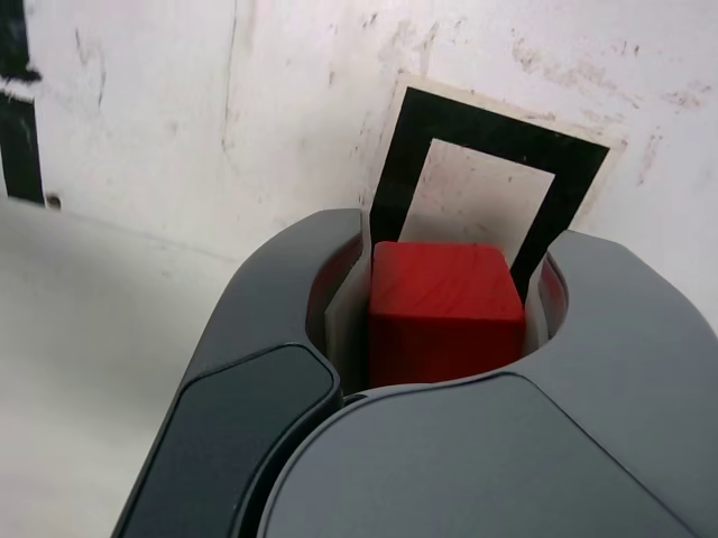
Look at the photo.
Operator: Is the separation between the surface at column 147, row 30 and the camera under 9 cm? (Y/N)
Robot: N
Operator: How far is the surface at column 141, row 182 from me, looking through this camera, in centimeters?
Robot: 22.4 cm
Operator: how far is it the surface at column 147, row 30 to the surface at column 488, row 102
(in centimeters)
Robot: 15.3 cm
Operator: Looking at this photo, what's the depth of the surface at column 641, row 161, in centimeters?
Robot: 20.0 cm
